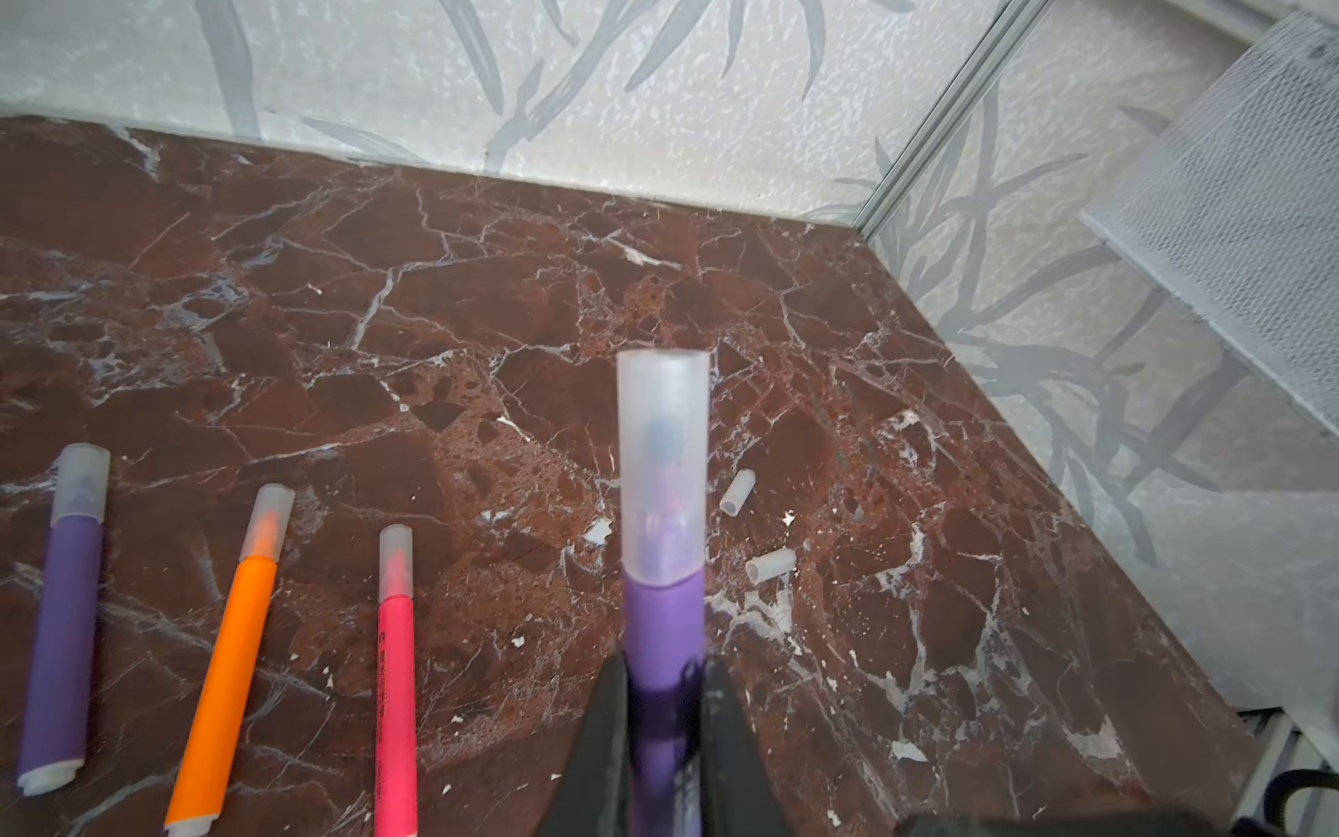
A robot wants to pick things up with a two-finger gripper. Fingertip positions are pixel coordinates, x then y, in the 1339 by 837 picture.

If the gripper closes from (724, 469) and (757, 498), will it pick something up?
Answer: Yes

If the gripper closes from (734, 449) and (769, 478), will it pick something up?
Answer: No

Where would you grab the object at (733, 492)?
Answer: [[717, 478], [754, 508]]

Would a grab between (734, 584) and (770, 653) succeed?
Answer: No

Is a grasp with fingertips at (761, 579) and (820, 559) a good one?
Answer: No

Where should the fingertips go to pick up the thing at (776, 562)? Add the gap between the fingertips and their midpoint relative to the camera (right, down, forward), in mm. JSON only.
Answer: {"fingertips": [[737, 576], [800, 559]], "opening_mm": 59, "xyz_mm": [75, 103, 341]}

